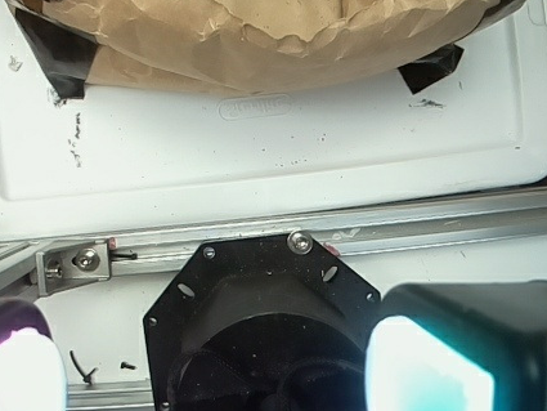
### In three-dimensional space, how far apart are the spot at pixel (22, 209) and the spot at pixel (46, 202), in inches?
Around 0.7 inches

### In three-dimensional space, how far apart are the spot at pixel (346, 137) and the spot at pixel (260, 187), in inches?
Around 2.6 inches

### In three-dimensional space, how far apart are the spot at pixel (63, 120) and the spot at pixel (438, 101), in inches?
Around 9.9 inches

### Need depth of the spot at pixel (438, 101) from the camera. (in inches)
Around 11.6 inches

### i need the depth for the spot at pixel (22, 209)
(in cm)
Around 26.1 centimetres

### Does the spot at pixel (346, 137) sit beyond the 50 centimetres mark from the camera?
No

